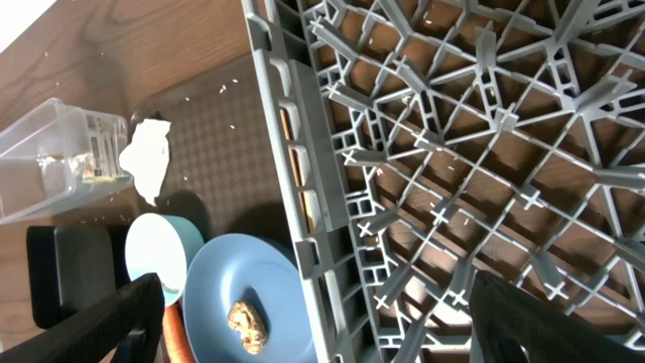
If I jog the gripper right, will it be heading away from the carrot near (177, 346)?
yes
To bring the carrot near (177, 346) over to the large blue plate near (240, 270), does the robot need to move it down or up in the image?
up
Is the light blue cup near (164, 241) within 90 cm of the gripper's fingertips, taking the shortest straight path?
yes
